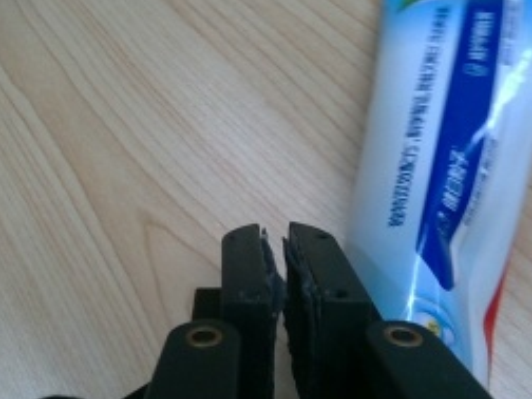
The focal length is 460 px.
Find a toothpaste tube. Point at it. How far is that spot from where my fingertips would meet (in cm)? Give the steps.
Where the fingertips would meet: pixel (272, 262), depth ≈ 11.2 cm
Toothpaste tube: pixel (473, 39), depth ≈ 11.9 cm
Forward = object depth - fingertip depth = 11.9 - 11.2 = 0.7 cm
Right of the fingertips ≈ 5.3 cm
Down from the fingertips ≈ -5.8 cm
Total distance = √(forward² + right² + down²) = √(0.7² + 5.3² + (-5.8)²) = 7.9 cm
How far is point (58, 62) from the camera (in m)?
0.18
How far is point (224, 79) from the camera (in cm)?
16.3
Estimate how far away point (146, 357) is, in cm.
13.0
